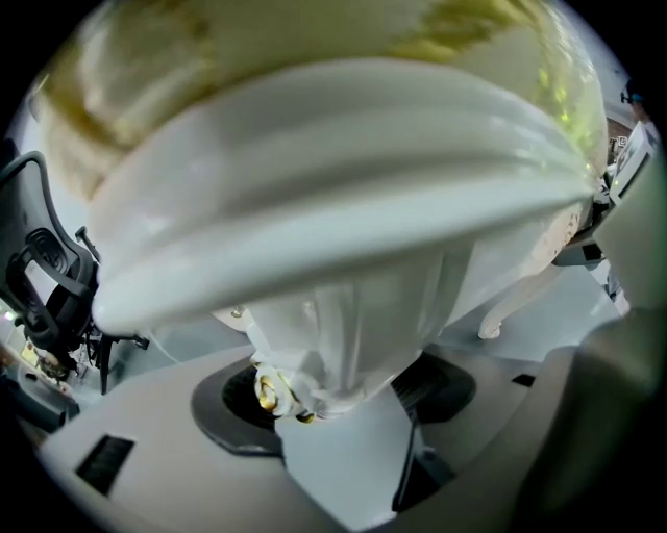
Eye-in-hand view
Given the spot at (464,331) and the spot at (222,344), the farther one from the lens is the spot at (222,344).
